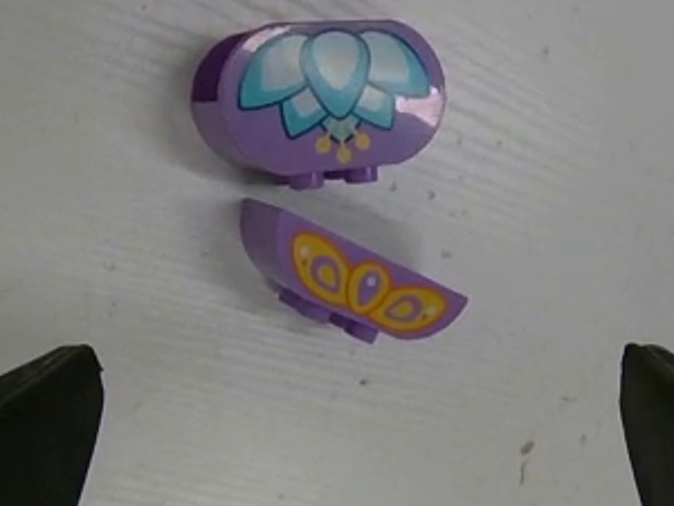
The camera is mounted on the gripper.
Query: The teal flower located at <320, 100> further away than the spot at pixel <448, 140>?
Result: Nope.
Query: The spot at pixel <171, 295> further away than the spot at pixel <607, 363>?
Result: Nope.
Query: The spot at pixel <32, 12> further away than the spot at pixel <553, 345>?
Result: Nope.
